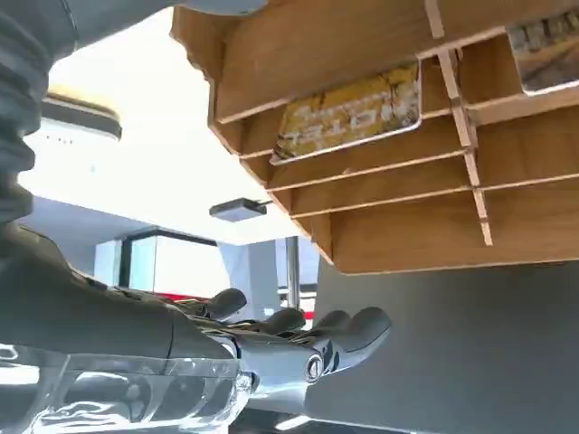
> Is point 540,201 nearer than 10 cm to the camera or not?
nope
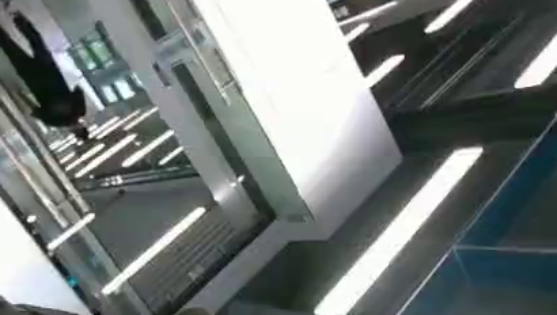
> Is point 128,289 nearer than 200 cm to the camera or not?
nope
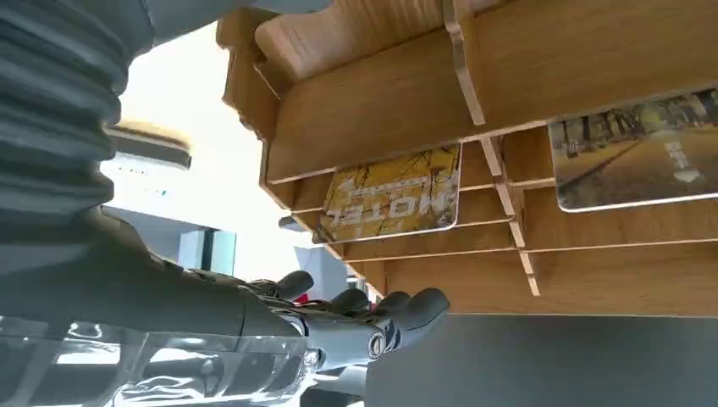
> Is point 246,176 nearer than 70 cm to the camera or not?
yep
